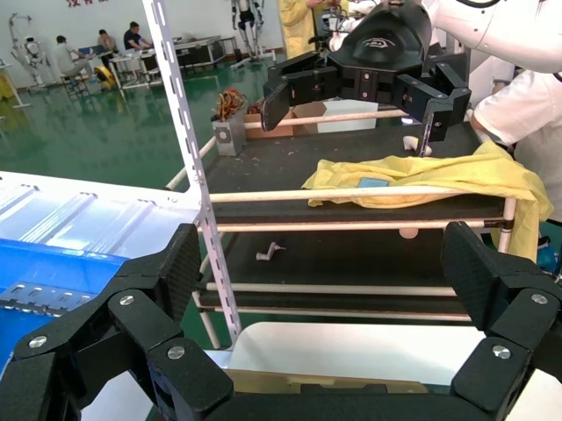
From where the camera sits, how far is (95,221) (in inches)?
25.98

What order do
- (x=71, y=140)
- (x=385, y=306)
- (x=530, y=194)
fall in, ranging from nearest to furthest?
1. (x=530, y=194)
2. (x=385, y=306)
3. (x=71, y=140)

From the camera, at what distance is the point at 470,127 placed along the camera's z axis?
4.810 feet

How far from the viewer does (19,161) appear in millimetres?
4318

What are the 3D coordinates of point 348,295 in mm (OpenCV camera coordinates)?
(254, 319, 1425)

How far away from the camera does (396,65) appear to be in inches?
11.96

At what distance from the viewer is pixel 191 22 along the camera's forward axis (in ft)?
20.88

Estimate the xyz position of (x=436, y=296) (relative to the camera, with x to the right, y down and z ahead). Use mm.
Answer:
(560, 307, 1339)

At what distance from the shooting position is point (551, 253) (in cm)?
160.5

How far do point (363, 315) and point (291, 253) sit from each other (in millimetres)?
422

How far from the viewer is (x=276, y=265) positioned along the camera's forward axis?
62.10 inches

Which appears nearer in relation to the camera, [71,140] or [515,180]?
[515,180]

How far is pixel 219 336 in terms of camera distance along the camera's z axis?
1610mm

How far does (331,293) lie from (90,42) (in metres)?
6.70

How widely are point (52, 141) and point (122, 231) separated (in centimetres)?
490.0

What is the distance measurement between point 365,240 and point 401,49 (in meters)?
1.39

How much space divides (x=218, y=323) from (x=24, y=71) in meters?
6.95

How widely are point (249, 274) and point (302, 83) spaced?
1.30 m

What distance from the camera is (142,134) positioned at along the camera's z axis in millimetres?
4894

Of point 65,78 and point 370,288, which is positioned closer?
point 370,288

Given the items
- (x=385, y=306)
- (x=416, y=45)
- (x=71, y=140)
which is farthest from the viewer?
(x=71, y=140)

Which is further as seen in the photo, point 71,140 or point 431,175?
point 71,140

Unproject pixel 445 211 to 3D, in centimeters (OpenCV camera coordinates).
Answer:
(46.2, 0.4, 105.0)
